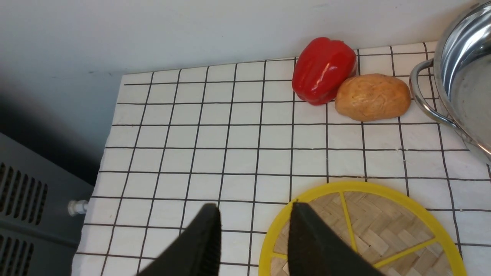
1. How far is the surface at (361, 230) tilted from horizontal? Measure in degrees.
10
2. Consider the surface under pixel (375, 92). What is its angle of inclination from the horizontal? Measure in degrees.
20
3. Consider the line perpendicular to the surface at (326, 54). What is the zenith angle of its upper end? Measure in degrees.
17
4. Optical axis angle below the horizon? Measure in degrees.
60
